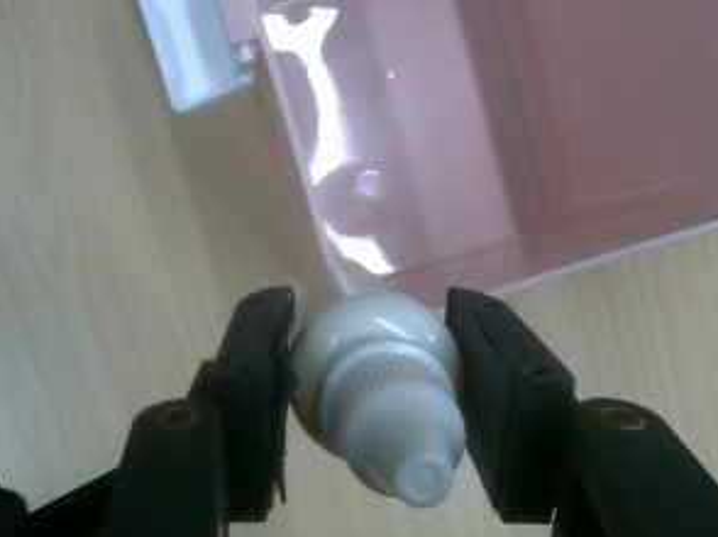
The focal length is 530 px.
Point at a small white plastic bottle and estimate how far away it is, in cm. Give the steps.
Position in the image: (377, 367)
Edge pixels: (372, 294), (382, 492)
Size in the image = √((382 − 372)² + (492 − 294)²) = 198 px
Actual size ≈ 3.1 cm
Distance = focal length × actual size / size in the image = 530 × 3.1 / 198 = 8.3 cm
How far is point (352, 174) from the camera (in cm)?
28.6
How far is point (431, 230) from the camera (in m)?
0.30
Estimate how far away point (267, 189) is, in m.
0.28
